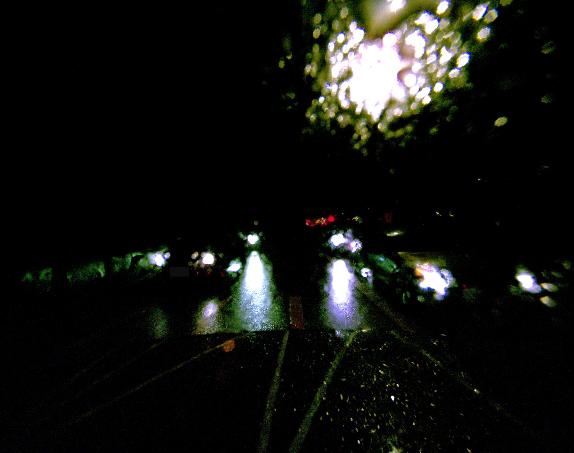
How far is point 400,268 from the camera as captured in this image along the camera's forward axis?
3943mm

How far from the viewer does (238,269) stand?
842 cm

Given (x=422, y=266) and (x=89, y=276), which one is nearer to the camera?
(x=422, y=266)

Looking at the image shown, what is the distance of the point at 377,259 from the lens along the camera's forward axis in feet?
16.0

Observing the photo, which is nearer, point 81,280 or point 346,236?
point 81,280

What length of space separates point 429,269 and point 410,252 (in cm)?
188

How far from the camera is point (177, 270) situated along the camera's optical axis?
203 inches

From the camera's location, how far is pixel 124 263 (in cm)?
700

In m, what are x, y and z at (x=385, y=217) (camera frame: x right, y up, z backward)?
(15.32, 1.78, -31.57)

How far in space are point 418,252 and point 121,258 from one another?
9.19m

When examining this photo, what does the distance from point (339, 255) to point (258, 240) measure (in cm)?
616

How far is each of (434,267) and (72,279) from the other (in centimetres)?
857

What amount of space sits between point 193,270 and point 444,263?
563 centimetres

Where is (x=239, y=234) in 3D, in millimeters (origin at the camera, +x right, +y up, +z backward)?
(-2075, -224, -8507)

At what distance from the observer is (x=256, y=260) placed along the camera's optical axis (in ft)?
33.7

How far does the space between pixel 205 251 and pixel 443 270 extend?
5.57 meters

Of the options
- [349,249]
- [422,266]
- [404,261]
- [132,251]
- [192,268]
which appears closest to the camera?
[422,266]

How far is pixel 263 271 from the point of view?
7.69 metres

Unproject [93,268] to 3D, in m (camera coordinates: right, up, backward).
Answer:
(-5.72, -1.15, -5.92)

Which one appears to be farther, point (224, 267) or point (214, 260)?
point (224, 267)

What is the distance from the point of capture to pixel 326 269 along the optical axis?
7775 mm

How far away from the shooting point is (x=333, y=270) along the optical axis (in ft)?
24.6

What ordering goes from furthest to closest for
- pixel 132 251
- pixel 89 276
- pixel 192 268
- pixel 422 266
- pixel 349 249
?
1. pixel 349 249
2. pixel 132 251
3. pixel 89 276
4. pixel 192 268
5. pixel 422 266
